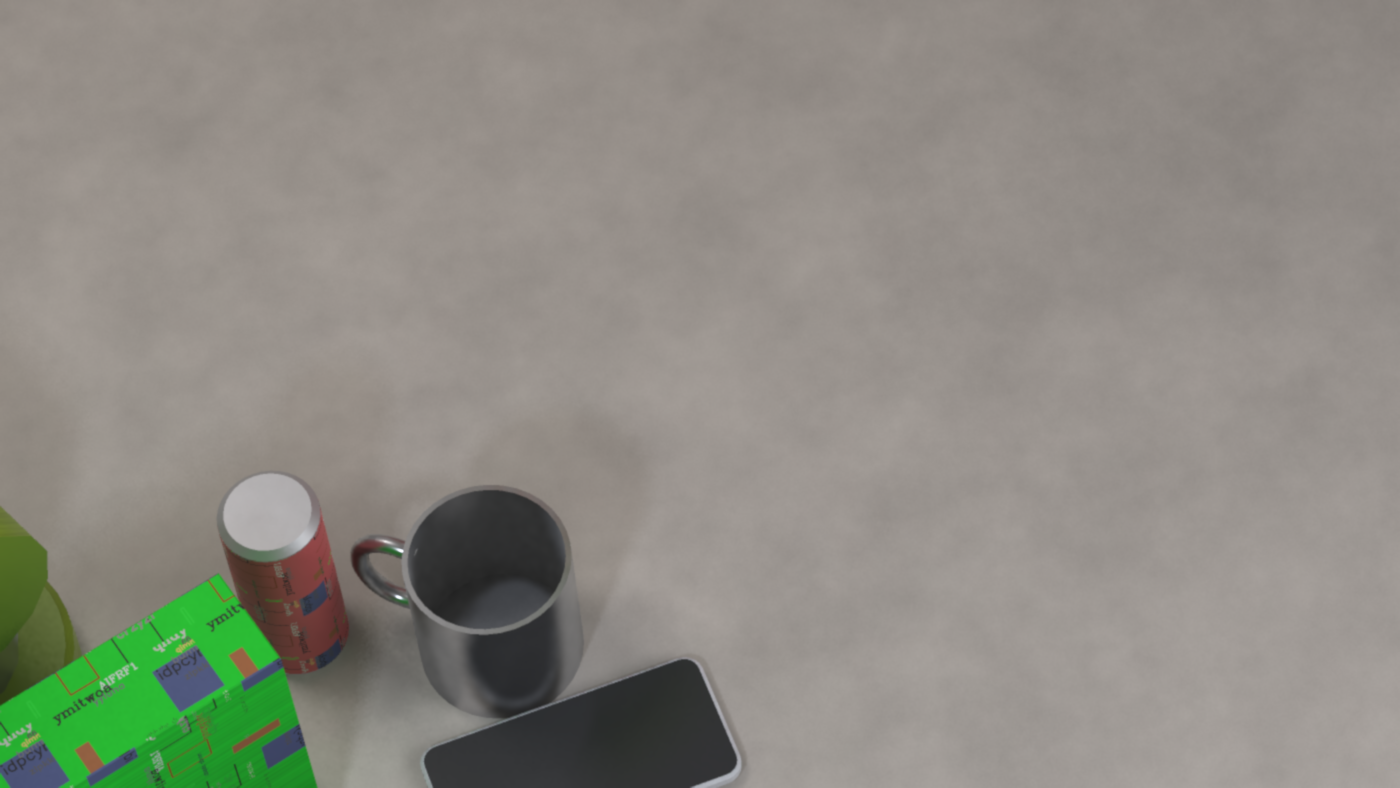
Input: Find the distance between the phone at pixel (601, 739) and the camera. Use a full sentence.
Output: From the lens, the phone at pixel (601, 739) is about 210 centimeters away.
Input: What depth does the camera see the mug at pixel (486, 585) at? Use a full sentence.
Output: The mug at pixel (486, 585) lies at roughly 216 centimeters from the camera.
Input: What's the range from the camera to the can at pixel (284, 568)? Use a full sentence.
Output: The range from the camera to the can at pixel (284, 568) is 204 centimeters.
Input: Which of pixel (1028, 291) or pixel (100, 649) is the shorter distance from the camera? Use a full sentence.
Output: Of pixel (1028, 291) and pixel (100, 649), nearest the camera position is pixel (100, 649).
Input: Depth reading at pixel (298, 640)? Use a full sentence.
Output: The distance between the lens and pixel (298, 640) is 210 centimeters.
